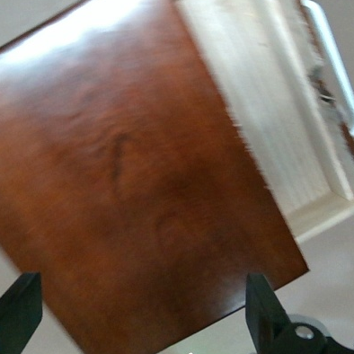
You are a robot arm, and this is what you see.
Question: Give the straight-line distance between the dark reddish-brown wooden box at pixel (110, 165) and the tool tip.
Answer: 171 millimeters

